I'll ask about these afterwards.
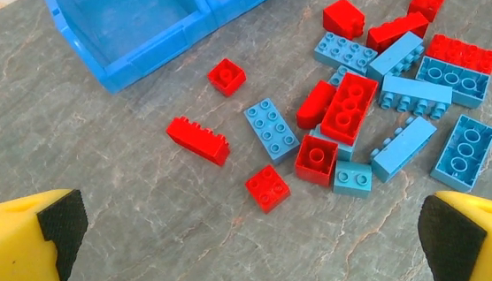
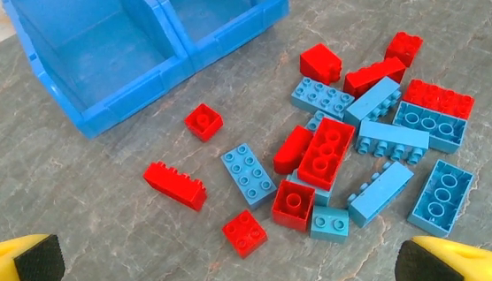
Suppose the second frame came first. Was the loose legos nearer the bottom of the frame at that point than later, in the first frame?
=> Yes
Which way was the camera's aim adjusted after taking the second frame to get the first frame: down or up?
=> Down
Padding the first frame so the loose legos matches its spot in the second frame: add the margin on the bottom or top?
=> Top
